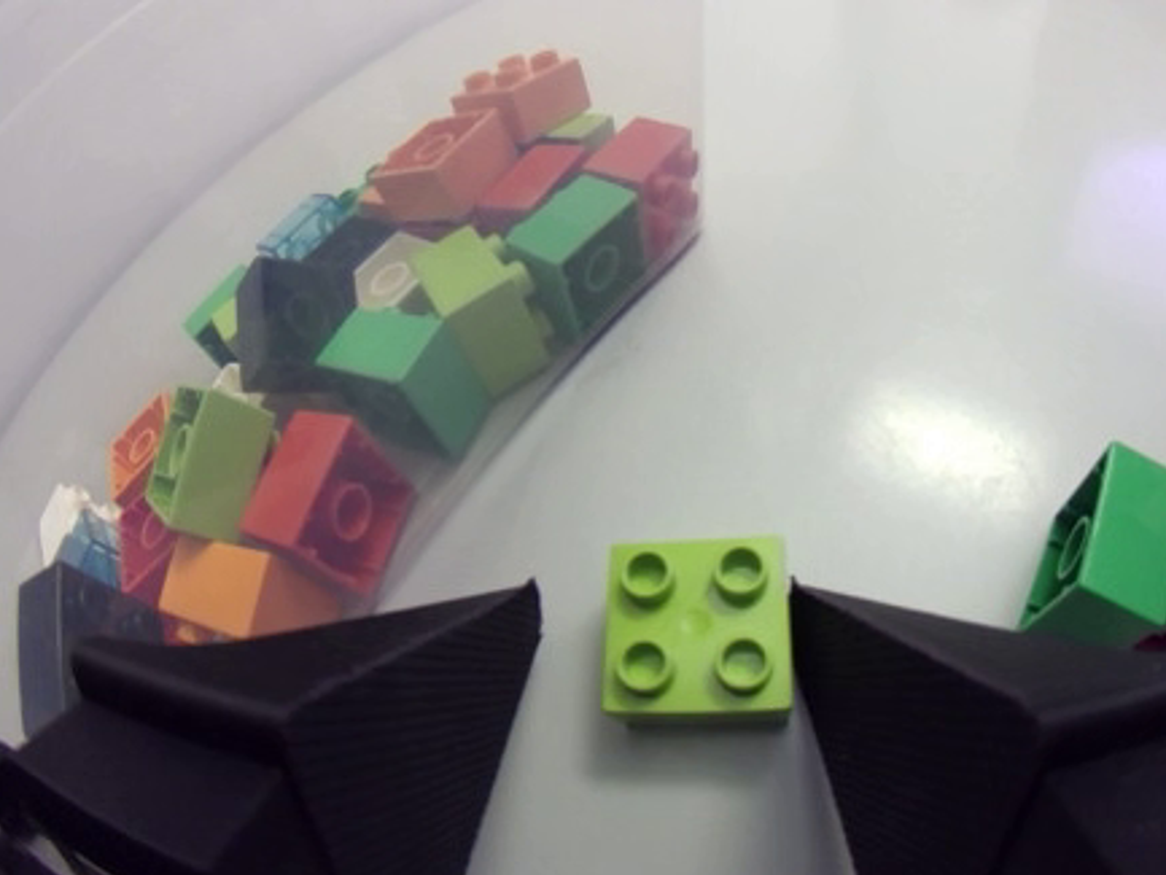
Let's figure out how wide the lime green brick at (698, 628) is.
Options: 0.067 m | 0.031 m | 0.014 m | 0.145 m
0.031 m
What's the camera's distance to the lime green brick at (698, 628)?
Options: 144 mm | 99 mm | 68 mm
99 mm
